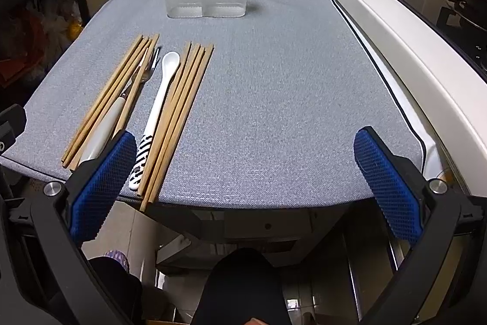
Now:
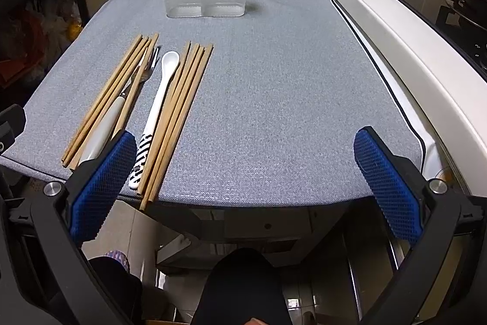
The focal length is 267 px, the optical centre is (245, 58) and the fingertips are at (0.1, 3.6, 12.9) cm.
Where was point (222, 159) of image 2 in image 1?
[222, 160]
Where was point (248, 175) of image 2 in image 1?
[248, 177]
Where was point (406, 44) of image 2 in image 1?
[410, 42]
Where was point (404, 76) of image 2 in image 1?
[405, 77]
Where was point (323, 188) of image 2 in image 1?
[324, 190]
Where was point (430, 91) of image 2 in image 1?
[430, 92]
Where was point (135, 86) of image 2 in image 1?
[135, 87]
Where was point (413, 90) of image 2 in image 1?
[413, 91]
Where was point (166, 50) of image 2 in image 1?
[166, 50]
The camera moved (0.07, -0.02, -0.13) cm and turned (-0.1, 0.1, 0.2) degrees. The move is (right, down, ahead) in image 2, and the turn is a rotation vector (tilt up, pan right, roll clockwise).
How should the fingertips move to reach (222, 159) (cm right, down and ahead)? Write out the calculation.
In image 1: (222, 160)
Lens distortion: small
Without the rotation = (222, 160) rotated by (0.1, -0.1, -0.2) degrees = (222, 160)
Parallax in y = 160 - 159 = 1 px, too small to triangulate
Depth by eye: about 22.1 cm
Right of the camera: about -2.0 cm
Down from the camera: about 8.8 cm
From the fingertips = (right, down, depth) - fingertips = (-2.0, 8.8, 22.1) - (0.1, 3.6, 12.9) = (-2.1, 5.2, 9.2) cm
Between the fingers? no
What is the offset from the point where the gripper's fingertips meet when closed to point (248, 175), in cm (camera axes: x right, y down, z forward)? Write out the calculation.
In image 1: (248, 177)
Lens distortion: small
Without the rotation = (248, 177) rotated by (0.1, -0.1, -0.2) degrees = (248, 176)
Parallax in y = 176 - 175 = 1 px, too small to triangulate
Depth by eye: about 20.8 cm
Right of the camera: about 0.3 cm
Down from the camera: about 9.8 cm
From the fingertips = (right, down, depth) - fingertips = (0.3, 9.8, 20.8) - (0.1, 3.6, 12.9) = (0.2, 6.2, 7.9) cm
Between the fingers? no
